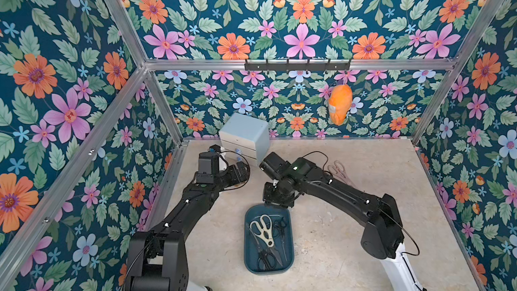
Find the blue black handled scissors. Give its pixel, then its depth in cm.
(263, 261), 84.6 cm
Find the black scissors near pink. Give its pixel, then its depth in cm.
(281, 223), 93.4 cm
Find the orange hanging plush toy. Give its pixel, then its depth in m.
(340, 104), 0.988 m
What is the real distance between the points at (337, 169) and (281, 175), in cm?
49.6
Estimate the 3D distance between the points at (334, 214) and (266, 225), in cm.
26.9
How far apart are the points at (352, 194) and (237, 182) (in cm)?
39.6
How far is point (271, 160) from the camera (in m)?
0.69
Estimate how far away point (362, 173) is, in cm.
110.1
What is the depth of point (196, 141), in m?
1.23
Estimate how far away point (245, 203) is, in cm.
100.8
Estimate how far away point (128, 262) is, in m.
0.44
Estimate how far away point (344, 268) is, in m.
0.85
